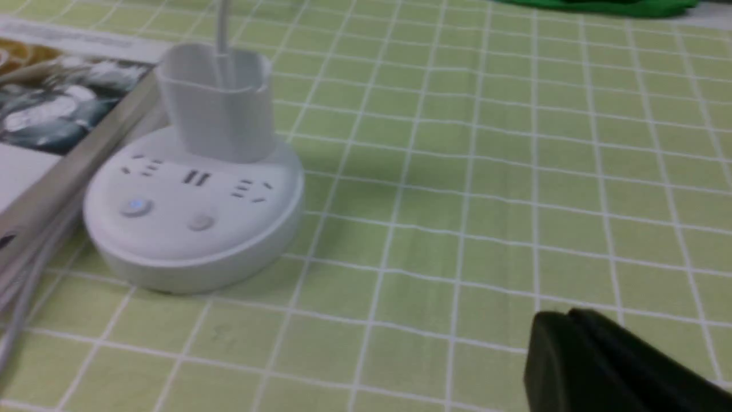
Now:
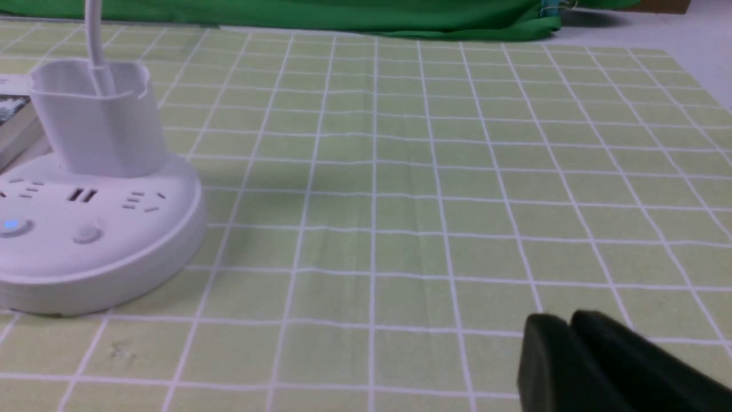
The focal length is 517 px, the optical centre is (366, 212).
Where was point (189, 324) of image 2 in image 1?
[283, 314]
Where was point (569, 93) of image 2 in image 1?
[694, 89]
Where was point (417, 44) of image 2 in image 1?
[534, 15]
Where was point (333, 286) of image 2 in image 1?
[418, 291]
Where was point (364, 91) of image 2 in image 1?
[469, 70]
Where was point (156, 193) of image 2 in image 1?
[263, 183]
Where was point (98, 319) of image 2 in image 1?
[203, 300]
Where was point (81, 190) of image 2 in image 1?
[196, 172]
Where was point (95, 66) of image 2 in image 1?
[219, 53]
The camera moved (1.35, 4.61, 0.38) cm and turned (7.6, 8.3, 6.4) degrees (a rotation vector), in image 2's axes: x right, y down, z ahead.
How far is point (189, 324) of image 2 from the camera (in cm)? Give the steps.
Match in image 1: (283, 314)
Lens distortion: small
Corrected for the turn = (283, 314) rotated by (-7.6, -8.3, -6.4) degrees = (216, 406)
Shift in y = 406 - 324 = 82 px
Pixels from centre = 406 - 212 = 194 px
Depth = (focal length × move down - pixels from centre × move ahead) / shift = (517 × 4.61 - 194 × 0.38) / 82 = (2383.37 - 73.72) / 82 = 2309.65 / 82 = 28.2 cm
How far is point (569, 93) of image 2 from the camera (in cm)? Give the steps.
Match in image 1: (694, 89)
Lens distortion: small
Corrected for the turn = (694, 89) rotated by (-7.6, -8.3, -6.4) degrees = (581, 138)
Shift in y = 138 - 93 = 45 px
Pixels from centre = 138 - 212 = -74 px
Depth = (focal length × move down - pixels from centre × move ahead) / shift = (517 × 4.61 - (-74) × 0.38) / 45 = (2383.37 - (-28.12)) / 45 = 2411.49 / 45 = 53.6 cm
